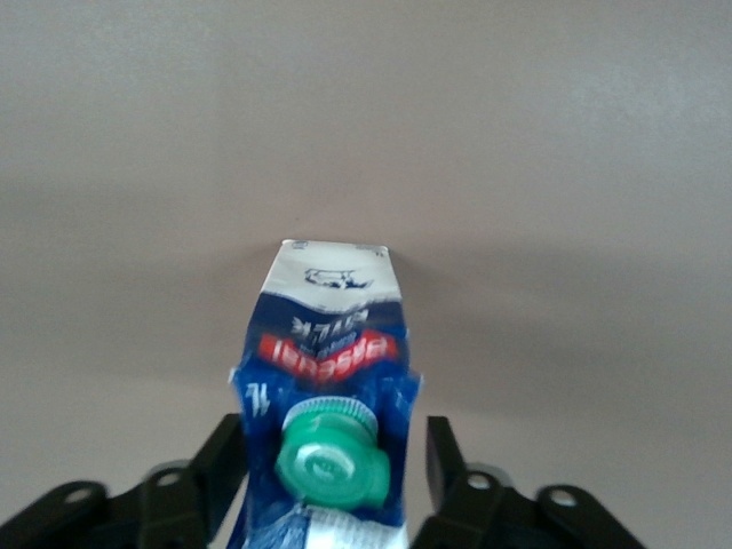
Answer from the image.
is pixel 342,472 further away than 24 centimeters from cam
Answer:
No.
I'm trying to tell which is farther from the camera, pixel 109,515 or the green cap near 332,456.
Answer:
I'd go with the green cap near 332,456.
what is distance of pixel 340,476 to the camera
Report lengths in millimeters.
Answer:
That's 134 millimeters.
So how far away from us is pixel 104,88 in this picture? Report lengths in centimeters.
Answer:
28.2 centimeters from the camera.
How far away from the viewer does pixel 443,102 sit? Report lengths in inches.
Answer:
Roughly 11.3 inches.
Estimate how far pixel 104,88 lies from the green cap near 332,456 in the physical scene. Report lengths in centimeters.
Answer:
Close to 28.0 centimeters.
